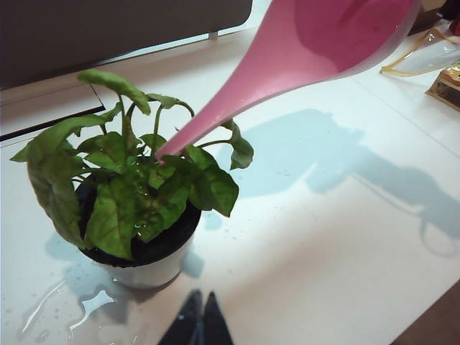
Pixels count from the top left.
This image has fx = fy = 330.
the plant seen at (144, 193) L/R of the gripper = left
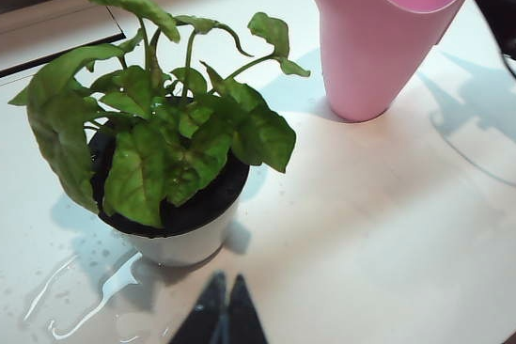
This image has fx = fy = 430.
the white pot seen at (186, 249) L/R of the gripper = left
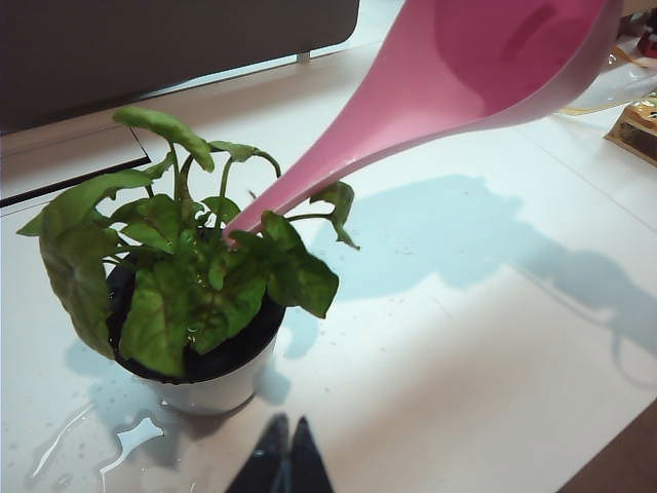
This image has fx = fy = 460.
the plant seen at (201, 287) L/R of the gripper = left
